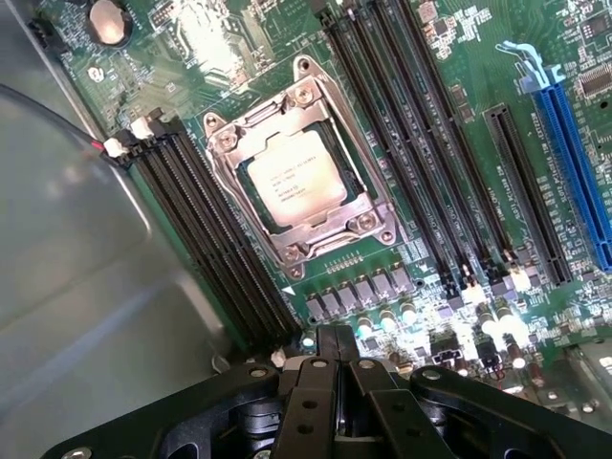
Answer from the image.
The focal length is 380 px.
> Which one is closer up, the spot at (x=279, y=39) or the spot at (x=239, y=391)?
the spot at (x=239, y=391)
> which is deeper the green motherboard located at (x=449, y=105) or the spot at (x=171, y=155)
the spot at (x=171, y=155)
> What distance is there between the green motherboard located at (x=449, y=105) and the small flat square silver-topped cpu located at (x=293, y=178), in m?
0.08 metres
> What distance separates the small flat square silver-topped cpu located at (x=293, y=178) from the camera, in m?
0.19 metres
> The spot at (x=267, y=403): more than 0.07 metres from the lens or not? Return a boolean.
true
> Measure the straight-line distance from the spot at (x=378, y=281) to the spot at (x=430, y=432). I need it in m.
0.13 metres
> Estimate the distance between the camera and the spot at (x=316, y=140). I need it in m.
0.18 metres
